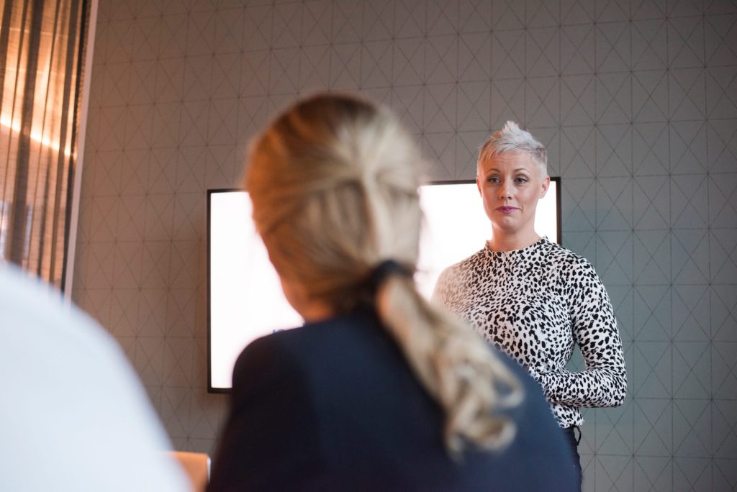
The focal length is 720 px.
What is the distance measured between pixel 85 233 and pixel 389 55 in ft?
6.42

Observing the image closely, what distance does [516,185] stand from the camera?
2.25 metres

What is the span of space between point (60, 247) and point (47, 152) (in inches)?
20.4

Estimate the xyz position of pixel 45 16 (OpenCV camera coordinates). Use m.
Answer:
(-1.75, -1.25, 3.93)

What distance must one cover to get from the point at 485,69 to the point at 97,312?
245 centimetres

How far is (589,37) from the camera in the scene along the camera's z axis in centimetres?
349

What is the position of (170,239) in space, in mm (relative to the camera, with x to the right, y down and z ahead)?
(-1063, -37, 3902)

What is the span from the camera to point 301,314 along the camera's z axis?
0.89m

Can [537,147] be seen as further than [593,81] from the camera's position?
No

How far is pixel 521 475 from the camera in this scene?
2.68ft

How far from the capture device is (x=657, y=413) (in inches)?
127

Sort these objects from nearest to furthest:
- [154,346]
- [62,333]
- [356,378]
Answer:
1. [62,333]
2. [356,378]
3. [154,346]

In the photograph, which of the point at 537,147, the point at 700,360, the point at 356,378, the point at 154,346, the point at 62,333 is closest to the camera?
the point at 62,333

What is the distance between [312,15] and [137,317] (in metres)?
1.87

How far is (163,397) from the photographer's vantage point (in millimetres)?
3820

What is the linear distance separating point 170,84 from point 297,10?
824mm

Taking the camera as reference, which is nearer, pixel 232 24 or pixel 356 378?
pixel 356 378

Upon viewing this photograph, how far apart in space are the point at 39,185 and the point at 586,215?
2.83 m

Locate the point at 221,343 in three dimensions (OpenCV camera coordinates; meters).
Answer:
(-0.72, 0.48, 3.56)

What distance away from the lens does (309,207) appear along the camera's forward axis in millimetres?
840

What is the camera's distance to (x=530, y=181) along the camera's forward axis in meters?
2.26

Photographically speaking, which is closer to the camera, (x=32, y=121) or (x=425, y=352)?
(x=425, y=352)

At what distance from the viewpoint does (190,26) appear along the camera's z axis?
159 inches
